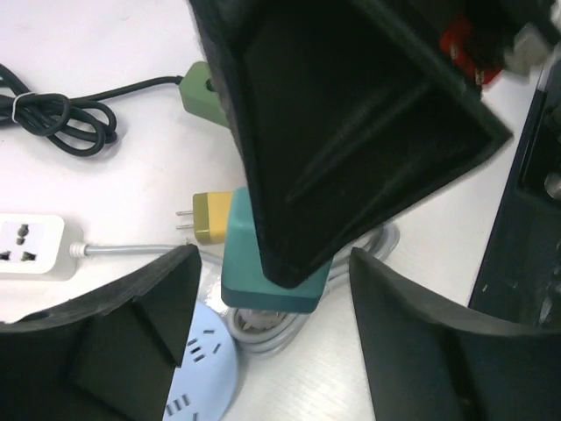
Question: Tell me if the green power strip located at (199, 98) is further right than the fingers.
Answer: no

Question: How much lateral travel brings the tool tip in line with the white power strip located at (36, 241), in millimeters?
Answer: left by 193 mm

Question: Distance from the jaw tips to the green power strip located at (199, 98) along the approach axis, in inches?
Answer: 8.3 in

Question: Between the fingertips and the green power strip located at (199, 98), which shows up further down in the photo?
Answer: the fingertips

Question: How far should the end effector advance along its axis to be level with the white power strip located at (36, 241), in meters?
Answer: 0.068 m

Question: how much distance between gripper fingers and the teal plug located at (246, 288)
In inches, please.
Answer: 1.0 in

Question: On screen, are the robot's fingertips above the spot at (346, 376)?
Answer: yes

